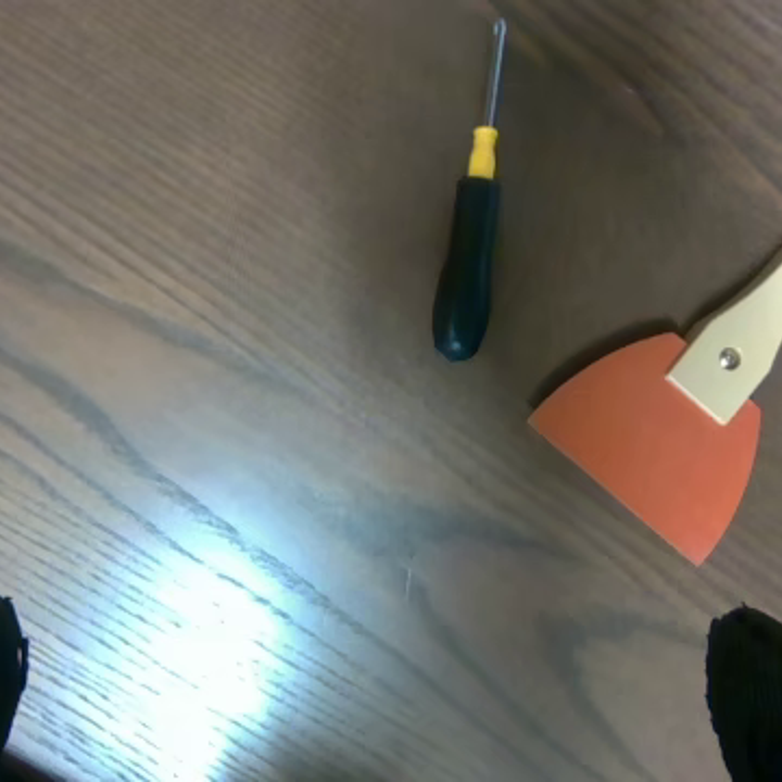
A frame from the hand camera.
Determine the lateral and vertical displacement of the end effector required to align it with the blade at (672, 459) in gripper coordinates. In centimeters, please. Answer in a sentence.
To line the gripper up with the blade at (672, 459) in its own frame, it should move 12.9 cm to the right and 8.5 cm down.
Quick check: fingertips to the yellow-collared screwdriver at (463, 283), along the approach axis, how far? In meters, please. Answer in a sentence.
Only counting the approach direction, the yellow-collared screwdriver at (463, 283) is forward of the fingertip plane by 0.211 m.
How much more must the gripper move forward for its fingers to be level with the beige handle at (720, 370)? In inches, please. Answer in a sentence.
The forward distance from the fingertips along the gripper's pointing direction to the beige handle at (720, 370) is 7.9 in.
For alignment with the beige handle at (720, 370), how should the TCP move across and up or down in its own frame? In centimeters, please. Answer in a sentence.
The sideways and vertical offset from the gripper's axis to the beige handle at (720, 370) is 14.8 cm to the right and 5.1 cm down.
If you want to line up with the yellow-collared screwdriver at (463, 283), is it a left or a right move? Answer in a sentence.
Aligning the TCP with the yellow-collared screwdriver at (463, 283) requires a shift to the right.
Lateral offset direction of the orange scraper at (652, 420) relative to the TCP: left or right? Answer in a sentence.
Measured against the claw, the orange scraper at (652, 420) lies right.
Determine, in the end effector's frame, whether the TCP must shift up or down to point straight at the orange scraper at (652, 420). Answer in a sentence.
In the gripper's frame, the vertical direction toward the orange scraper at (652, 420) is down.
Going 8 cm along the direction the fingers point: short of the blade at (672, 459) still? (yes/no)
yes
